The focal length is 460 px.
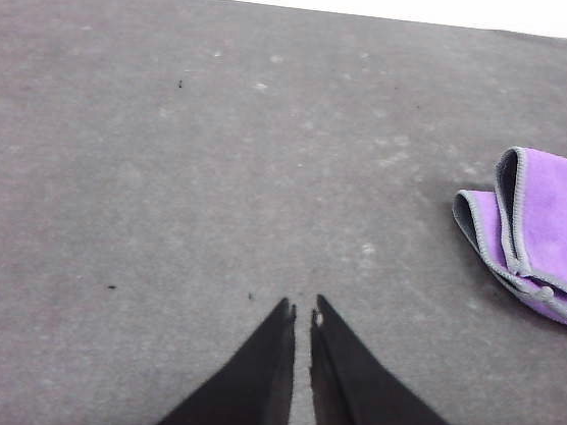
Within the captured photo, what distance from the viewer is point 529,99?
51.9 centimetres

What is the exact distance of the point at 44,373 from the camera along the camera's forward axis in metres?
0.214

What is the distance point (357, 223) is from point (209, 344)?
0.443ft

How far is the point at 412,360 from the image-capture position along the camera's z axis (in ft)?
0.788

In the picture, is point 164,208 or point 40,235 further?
point 164,208

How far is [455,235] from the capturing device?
320mm

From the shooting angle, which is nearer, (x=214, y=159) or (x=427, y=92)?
(x=214, y=159)

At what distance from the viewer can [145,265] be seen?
0.881 feet

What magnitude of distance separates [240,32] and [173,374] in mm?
461

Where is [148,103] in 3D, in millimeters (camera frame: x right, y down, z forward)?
(-118, -96, 410)

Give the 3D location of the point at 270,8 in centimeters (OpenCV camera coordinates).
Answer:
(-1.8, -29.1, 65.8)

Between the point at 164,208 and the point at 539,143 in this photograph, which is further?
the point at 539,143

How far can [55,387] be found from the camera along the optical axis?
0.210 m

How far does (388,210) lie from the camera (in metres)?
0.334

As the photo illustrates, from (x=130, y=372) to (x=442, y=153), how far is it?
307 mm

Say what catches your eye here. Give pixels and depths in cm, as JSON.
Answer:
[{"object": "cloth", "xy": [558, 238], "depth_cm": 29.1}]

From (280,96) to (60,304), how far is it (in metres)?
0.286

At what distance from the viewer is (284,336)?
10.3 centimetres
